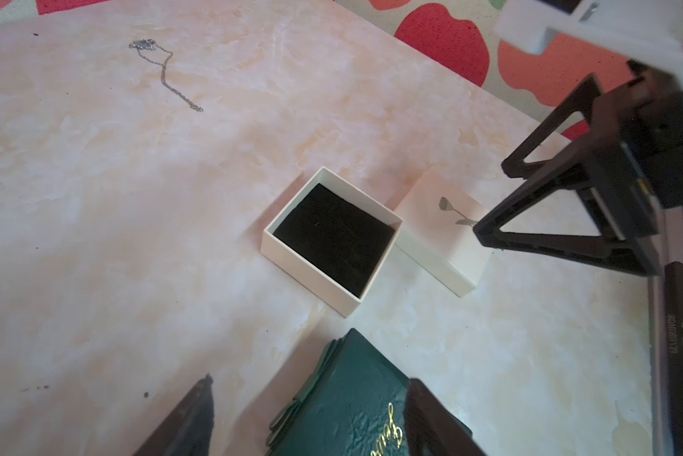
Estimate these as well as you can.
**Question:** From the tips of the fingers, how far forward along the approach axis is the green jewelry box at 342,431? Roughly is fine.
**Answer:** 3 centimetres

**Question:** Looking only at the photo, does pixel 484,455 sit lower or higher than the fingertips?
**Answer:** lower

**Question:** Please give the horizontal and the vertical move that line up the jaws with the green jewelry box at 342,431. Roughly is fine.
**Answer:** 2 centimetres right; 7 centimetres down

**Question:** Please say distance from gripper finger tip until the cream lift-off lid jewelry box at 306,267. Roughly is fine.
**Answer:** 12 centimetres

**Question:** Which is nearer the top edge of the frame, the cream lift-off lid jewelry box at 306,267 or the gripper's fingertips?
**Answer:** the cream lift-off lid jewelry box at 306,267

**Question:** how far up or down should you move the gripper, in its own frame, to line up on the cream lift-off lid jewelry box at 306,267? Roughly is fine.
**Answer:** 4 centimetres down

